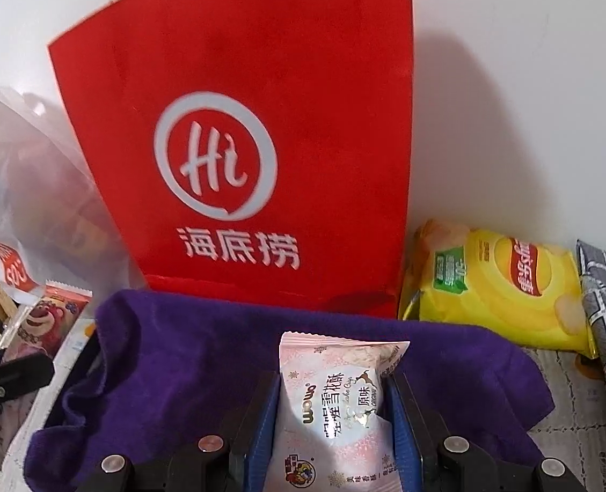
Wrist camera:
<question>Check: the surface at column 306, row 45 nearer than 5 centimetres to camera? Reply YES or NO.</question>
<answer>NO</answer>
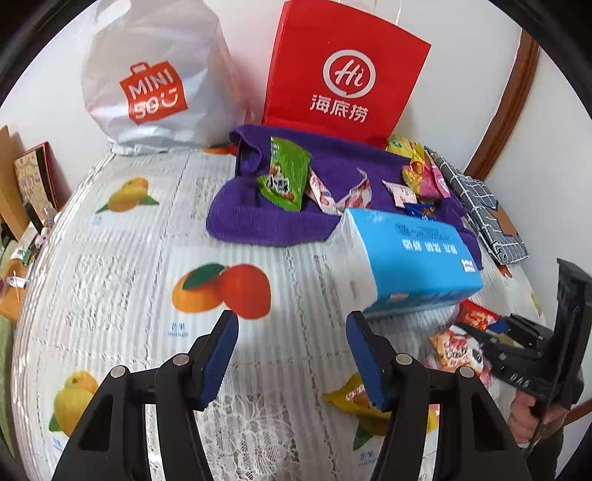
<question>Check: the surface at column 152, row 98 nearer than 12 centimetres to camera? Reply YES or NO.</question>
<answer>NO</answer>
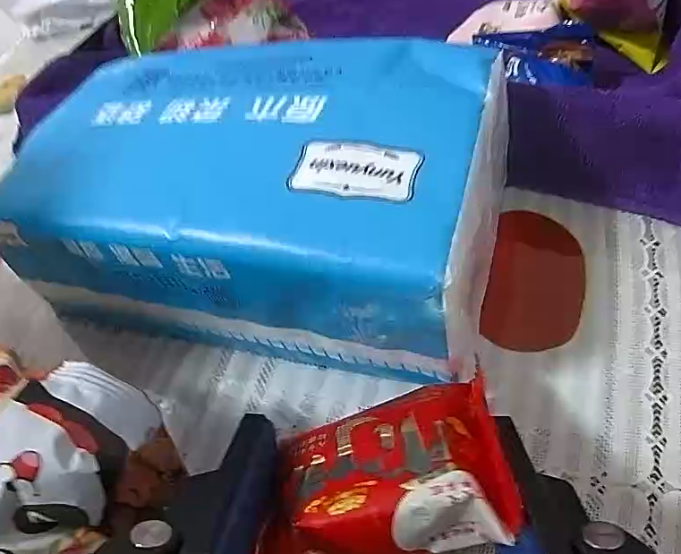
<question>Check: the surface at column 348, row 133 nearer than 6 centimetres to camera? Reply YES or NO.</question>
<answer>NO</answer>
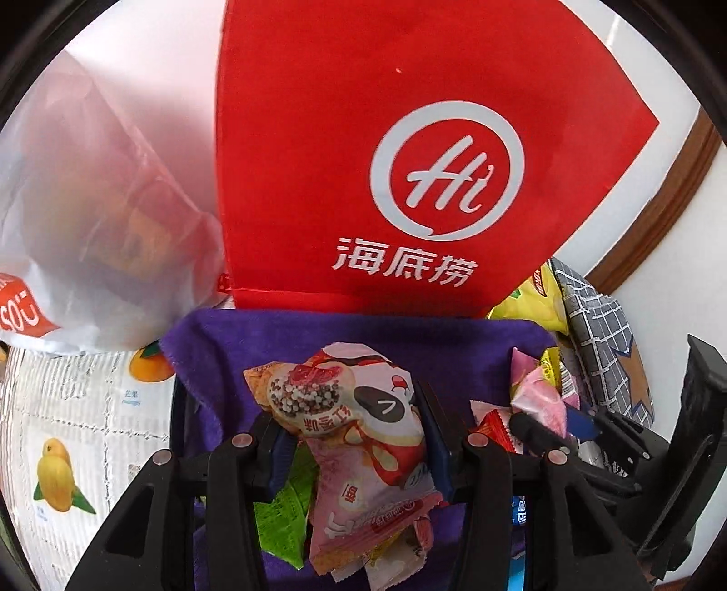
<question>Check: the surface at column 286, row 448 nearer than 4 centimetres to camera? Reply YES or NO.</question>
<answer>NO</answer>
